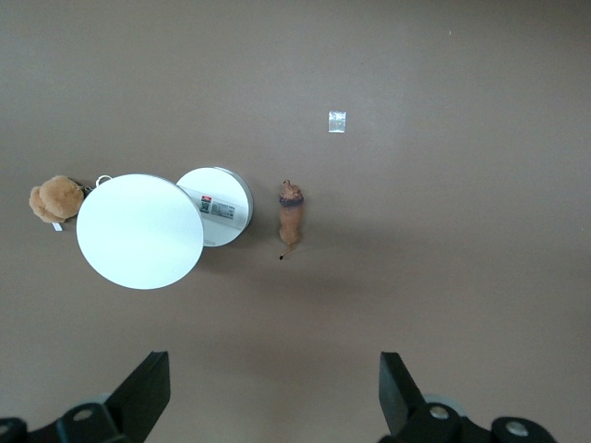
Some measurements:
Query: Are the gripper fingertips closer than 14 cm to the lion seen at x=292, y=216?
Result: No
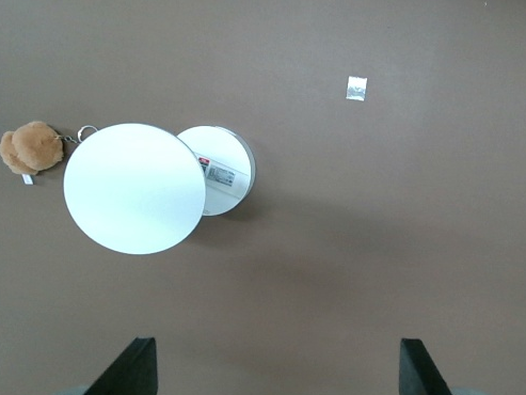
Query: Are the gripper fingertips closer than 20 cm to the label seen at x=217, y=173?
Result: No
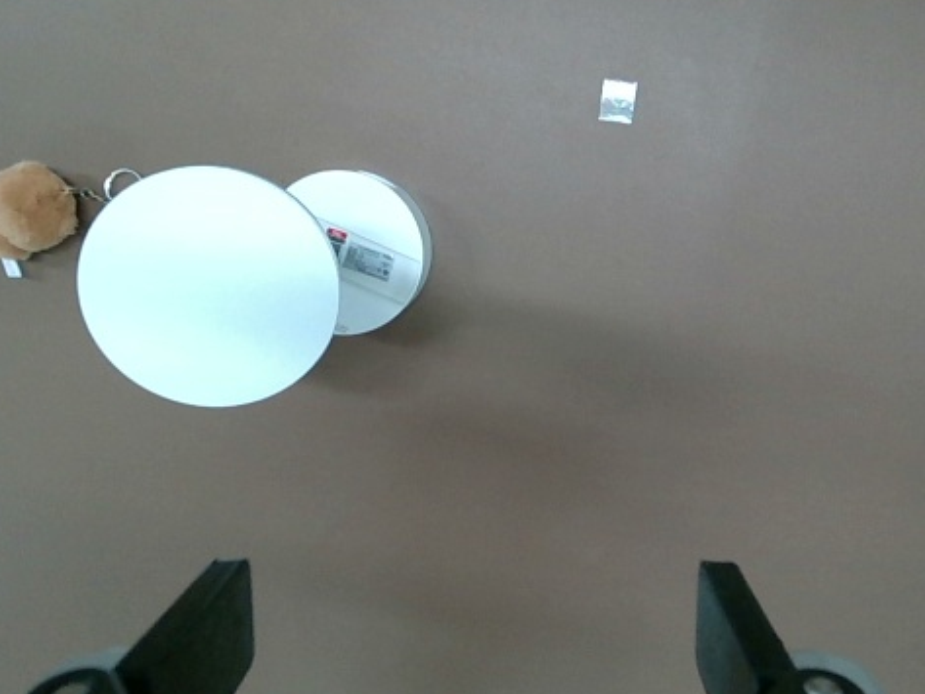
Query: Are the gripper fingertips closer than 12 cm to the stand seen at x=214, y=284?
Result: No
